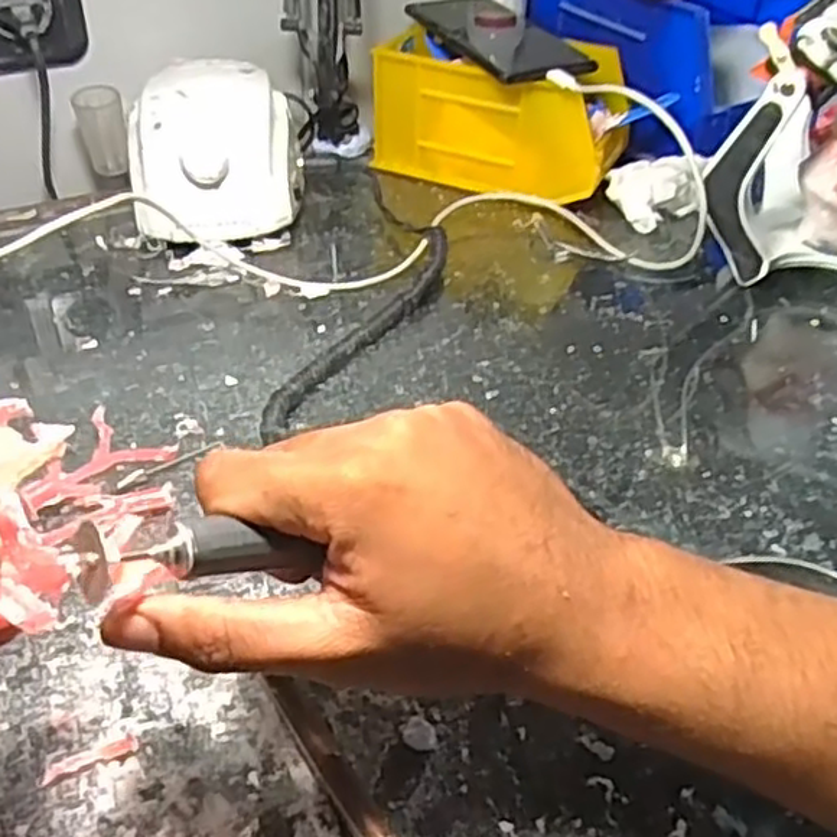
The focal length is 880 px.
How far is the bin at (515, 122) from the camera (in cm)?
63.9
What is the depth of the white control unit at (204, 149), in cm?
57.6
